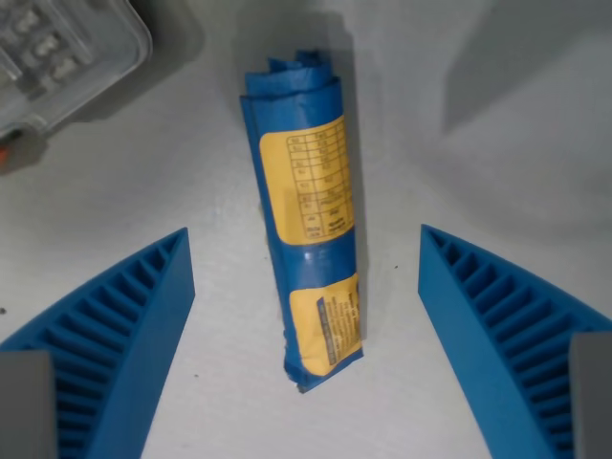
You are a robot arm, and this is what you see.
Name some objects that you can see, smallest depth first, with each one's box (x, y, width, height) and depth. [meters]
blue folded wrapper: [241, 51, 121, 340], 0.213 m
clear plastic container: [0, 0, 152, 138], 0.216 m

